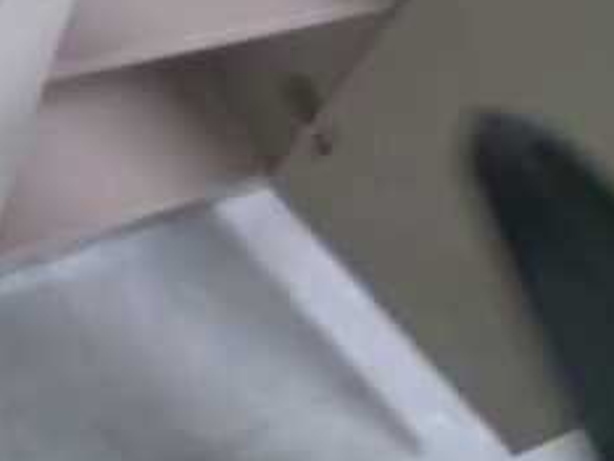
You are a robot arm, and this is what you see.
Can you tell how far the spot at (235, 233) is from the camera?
I'd estimate 1099mm.
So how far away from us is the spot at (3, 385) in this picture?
About 862mm.
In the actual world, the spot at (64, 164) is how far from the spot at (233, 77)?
About 240mm apart.
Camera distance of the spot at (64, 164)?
Approximately 879mm.
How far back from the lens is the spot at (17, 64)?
The camera is 505mm from the spot at (17, 64).
